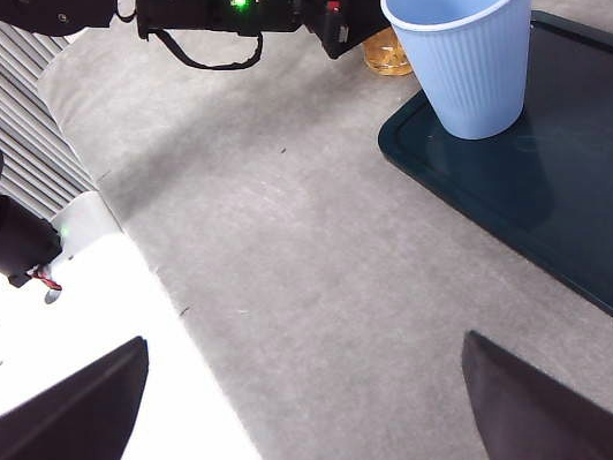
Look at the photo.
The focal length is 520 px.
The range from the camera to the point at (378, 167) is 384 mm.
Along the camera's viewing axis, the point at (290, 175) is 417 mm out.
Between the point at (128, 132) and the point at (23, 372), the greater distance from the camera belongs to the point at (128, 132).
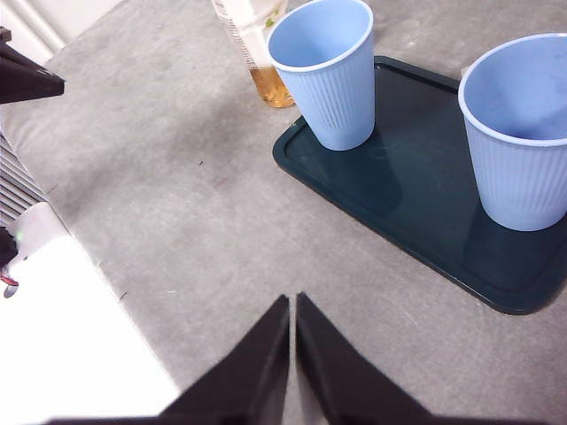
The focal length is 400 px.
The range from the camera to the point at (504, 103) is 261 mm.
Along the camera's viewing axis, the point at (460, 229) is 294 mm out.
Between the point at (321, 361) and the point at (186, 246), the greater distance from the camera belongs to the point at (186, 246).
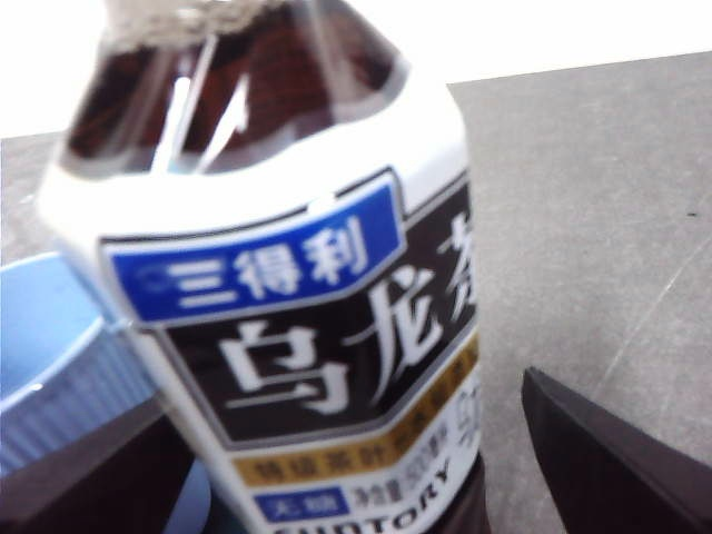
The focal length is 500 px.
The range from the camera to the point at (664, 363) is 225 mm.
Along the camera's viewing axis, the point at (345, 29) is 78 mm out.
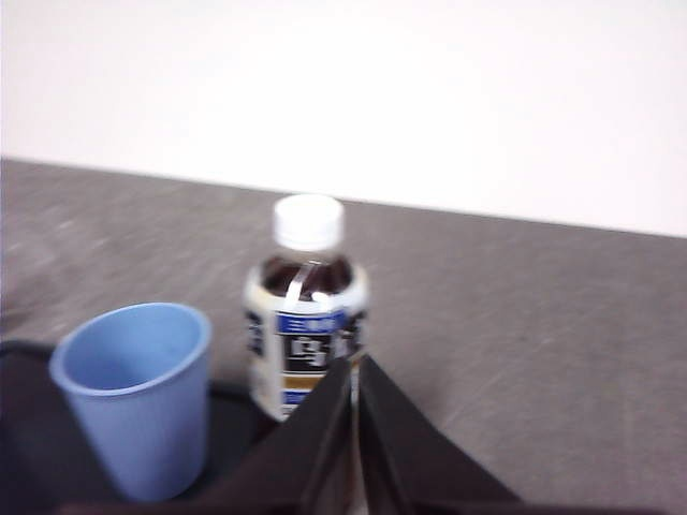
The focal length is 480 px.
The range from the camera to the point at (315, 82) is 682 mm.
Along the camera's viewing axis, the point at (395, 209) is 738 mm out.
